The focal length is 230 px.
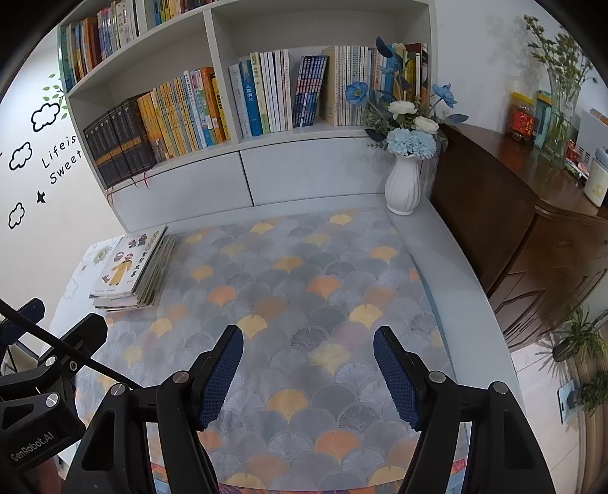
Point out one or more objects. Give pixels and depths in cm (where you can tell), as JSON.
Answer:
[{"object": "bookshelf", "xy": [236, 106], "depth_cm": 45.5}, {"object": "mat", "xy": [304, 273], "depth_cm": 44.0}, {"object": "vase", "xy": [404, 186], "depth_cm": 48.0}, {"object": "cabinet", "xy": [513, 212]}]

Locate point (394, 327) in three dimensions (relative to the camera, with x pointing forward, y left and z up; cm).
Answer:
(34.7, -14.0, -9.6)

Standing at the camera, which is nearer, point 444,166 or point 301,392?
point 301,392

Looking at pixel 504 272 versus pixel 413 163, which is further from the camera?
pixel 413 163

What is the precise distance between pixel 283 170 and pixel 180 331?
1.461ft

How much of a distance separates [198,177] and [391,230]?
51.1 cm

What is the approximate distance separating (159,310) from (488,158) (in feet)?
2.34

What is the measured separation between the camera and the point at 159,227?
0.52 meters

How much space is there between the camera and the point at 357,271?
0.43 m

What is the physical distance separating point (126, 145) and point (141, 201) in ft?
0.61

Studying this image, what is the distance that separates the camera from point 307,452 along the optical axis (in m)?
0.24

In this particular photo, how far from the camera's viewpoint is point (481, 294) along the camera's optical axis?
14.54 inches

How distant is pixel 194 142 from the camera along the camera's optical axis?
51.2cm

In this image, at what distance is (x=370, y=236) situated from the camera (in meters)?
0.49

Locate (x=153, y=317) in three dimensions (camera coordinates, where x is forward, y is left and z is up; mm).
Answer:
(399, 314, -101)

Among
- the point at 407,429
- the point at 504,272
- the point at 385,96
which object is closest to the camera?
the point at 407,429

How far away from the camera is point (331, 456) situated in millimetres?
230

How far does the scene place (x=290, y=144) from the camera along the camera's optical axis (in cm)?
51.0
